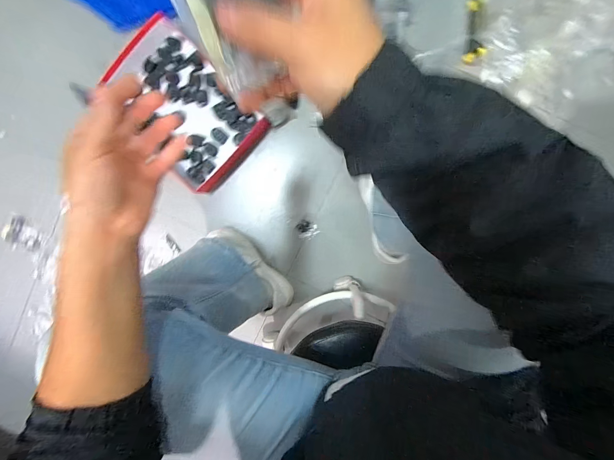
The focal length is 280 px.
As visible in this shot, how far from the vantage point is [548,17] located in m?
0.558

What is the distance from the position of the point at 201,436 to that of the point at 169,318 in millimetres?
125

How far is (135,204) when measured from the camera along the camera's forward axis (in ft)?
0.763

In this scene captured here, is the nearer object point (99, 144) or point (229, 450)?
point (99, 144)

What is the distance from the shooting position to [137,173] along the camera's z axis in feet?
0.784

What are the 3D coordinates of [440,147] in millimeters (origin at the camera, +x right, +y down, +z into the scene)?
(81, -50, 170)

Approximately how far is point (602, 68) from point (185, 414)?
0.962 meters

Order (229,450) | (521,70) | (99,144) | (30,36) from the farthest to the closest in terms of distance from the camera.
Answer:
(30,36) > (521,70) > (229,450) > (99,144)

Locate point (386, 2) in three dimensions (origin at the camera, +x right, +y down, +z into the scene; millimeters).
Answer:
(169, -481, 594)

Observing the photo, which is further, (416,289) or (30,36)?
(30,36)

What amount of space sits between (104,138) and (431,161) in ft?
0.754

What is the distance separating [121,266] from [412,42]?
0.701 meters

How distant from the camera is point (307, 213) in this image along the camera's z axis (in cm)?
68.2

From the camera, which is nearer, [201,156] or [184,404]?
[184,404]

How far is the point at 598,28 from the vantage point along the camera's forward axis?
0.559m

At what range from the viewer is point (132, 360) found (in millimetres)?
240

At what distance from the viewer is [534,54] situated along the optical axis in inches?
22.05

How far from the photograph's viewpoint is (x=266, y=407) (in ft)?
1.107

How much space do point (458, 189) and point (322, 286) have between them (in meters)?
0.558

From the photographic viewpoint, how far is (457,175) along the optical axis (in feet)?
0.579

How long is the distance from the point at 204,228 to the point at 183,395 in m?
0.476

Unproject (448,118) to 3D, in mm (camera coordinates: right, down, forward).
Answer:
(82, -64, 162)

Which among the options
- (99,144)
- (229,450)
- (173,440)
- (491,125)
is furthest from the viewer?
(229,450)
